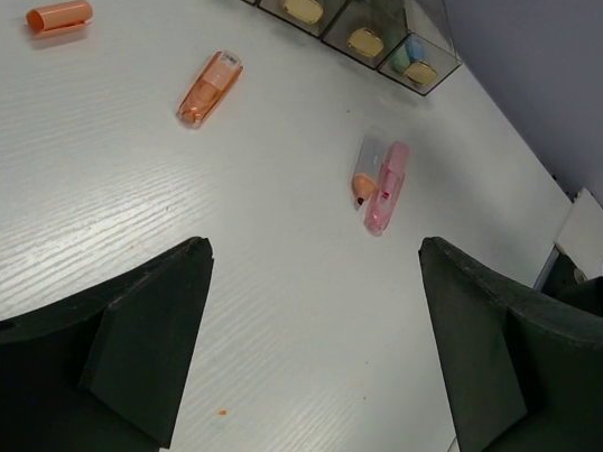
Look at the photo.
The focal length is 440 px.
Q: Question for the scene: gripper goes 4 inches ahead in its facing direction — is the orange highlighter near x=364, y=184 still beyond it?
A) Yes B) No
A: A
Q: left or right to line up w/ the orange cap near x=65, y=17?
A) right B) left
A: B
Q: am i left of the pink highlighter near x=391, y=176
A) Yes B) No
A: A
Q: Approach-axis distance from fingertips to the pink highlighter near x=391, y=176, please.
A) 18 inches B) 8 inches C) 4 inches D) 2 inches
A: B
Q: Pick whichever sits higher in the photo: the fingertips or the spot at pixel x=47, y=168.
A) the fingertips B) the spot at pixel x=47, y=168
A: B
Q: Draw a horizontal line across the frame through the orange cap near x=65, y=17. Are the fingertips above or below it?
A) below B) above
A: A
